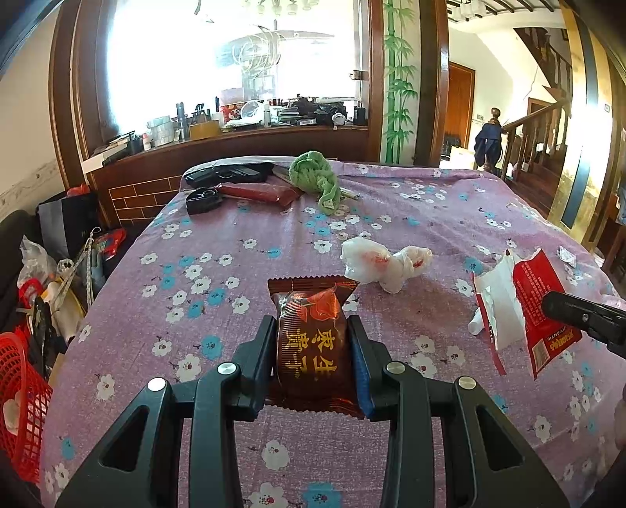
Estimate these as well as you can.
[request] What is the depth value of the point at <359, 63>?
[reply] I'd say 26.0 in.
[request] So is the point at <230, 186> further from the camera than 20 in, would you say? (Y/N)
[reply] N.
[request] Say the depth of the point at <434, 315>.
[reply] Around 8.1 in.
